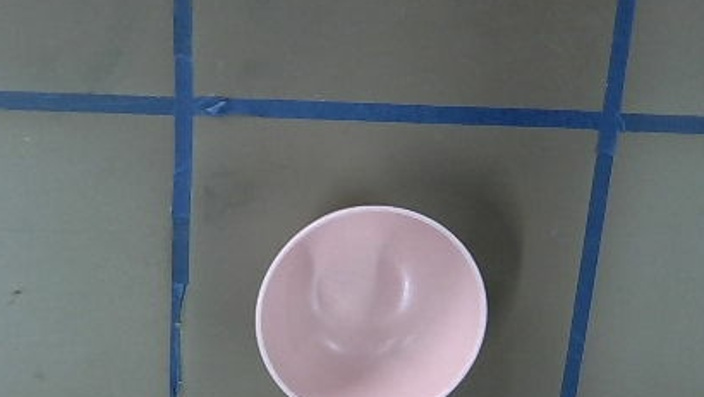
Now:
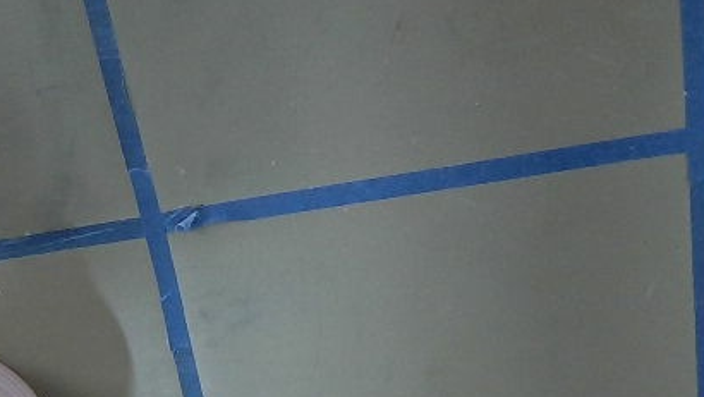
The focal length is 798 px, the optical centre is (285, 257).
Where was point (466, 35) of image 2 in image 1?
[465, 6]
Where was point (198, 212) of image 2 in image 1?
[225, 102]
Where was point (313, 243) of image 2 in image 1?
[313, 146]
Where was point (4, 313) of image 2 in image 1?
[27, 159]
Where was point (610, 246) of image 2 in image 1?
[533, 191]
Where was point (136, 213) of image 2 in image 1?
[171, 93]
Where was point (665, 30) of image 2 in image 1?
[602, 36]
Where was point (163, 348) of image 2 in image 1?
[165, 215]
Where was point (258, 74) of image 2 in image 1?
out of view
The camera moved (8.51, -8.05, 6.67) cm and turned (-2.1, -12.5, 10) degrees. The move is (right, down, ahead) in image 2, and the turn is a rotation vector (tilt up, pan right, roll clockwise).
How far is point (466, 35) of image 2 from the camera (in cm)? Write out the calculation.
In image 1: (465, 6)
Lens distortion: small
Without the rotation = (465, 6) rotated by (2.1, 12.5, -10) degrees = (609, -92)
Shift in x = 609 − 466 = 143 px
Pixels from centre = 609 − 285 = 324 px
Depth = (focal length × move right − pixels from centre × move ahead) / shift = (798 × 8.51 − 324 × 6.67) / 143 = (6790.98 − 2161.08) / 143 = 4629.9 / 143 = 32.4 cm
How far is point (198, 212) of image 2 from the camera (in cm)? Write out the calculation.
In image 1: (225, 102)
Lens distortion: small
Without the rotation = (225, 102) rotated by (2.1, 12.5, -10) degrees = (370, 68)
Shift in x = 370 − 198 = 172 px
Pixels from centre = 370 − 285 = 85 px
Depth = (focal length × move right − pixels from centre × move ahead) / shift = (798 × 8.51 − 85 × 6.67) / 172 = (6790.98 − 566.95) / 172 = 6224.03 / 172 = 36.2 cm
